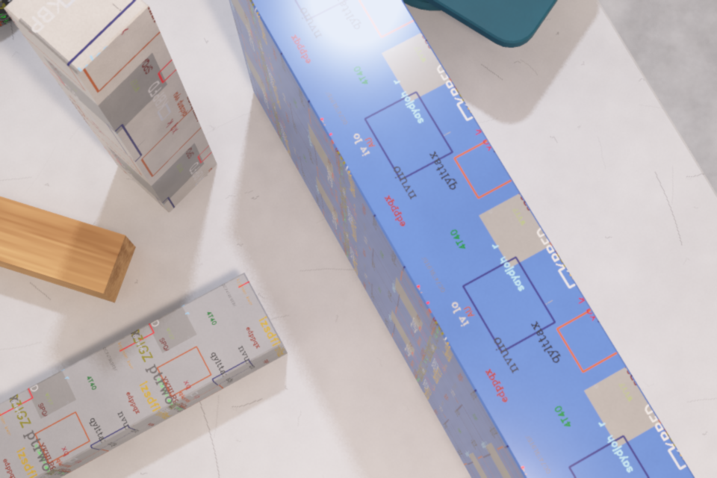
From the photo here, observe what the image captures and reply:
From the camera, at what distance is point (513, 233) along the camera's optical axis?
44.1cm

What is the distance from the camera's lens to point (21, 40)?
26.19 inches

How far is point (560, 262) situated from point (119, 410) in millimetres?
259

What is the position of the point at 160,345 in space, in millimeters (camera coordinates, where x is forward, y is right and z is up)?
(582, -105, -56)

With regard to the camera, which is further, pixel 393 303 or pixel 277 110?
pixel 277 110

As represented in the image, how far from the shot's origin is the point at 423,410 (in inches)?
24.03

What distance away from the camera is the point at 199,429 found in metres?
0.609

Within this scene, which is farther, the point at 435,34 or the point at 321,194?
the point at 435,34

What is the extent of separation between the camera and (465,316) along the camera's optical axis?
17.07 inches

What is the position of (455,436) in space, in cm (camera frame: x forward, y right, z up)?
(57.2, 5.0, -10.3)

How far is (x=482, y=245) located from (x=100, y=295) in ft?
0.854

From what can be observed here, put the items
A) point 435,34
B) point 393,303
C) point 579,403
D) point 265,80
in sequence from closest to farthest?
point 579,403 → point 393,303 → point 265,80 → point 435,34

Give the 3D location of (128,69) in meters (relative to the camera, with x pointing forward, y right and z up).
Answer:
(0.467, -0.098, 0.072)

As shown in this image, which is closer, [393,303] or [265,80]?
[393,303]

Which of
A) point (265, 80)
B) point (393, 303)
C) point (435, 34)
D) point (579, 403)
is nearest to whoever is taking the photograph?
point (579, 403)

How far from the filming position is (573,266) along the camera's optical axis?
62.9 centimetres

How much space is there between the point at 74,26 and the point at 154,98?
0.075 meters

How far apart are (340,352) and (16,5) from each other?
269mm

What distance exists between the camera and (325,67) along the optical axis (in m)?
0.459

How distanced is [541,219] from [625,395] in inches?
8.77

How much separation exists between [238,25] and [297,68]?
10.8 centimetres

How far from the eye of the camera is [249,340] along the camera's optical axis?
0.582 m

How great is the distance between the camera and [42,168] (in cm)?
64.6
